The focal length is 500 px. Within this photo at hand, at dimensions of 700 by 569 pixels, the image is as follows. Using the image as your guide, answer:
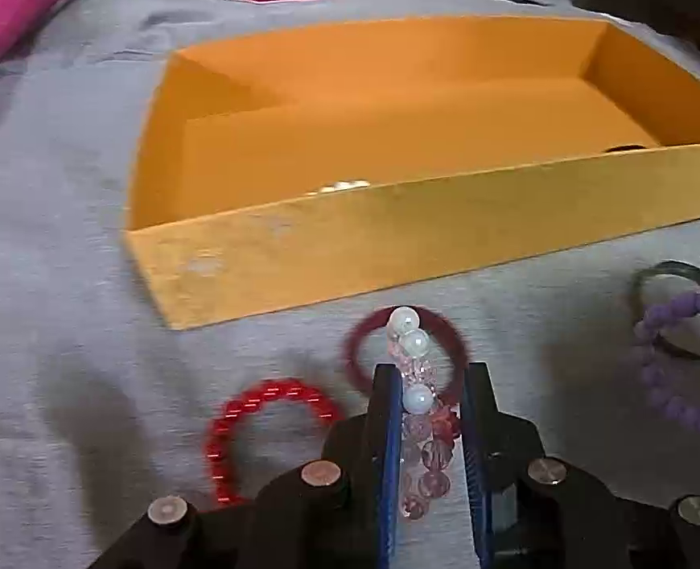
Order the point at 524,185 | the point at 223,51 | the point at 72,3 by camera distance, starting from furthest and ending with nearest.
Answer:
the point at 72,3 > the point at 223,51 > the point at 524,185

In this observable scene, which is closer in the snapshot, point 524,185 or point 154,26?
point 524,185

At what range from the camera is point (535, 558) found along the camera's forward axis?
0.067 m

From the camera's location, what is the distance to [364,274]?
0.222 m

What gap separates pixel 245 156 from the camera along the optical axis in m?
0.314

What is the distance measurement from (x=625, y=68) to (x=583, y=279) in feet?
0.779

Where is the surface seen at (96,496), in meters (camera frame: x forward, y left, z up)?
(0.171, 0.107, -0.087)

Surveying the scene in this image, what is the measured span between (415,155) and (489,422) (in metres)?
0.237

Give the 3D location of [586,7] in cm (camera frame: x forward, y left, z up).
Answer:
(92.8, -53.9, 65.1)

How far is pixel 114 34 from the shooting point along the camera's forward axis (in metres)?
0.439

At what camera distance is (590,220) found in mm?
229

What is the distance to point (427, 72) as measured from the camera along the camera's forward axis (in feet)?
1.169

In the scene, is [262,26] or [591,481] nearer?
[591,481]

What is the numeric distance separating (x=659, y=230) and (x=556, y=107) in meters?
0.146

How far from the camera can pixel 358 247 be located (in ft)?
0.682

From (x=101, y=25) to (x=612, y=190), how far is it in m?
0.524

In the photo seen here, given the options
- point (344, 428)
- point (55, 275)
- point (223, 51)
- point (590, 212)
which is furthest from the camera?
point (223, 51)

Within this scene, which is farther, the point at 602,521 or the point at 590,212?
the point at 590,212

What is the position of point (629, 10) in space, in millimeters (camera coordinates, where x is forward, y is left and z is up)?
(844, -605, 610)

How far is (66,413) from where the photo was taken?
0.197 meters

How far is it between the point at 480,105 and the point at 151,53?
1.103 feet

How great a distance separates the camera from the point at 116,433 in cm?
19.2

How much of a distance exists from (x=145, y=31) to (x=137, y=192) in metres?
0.357
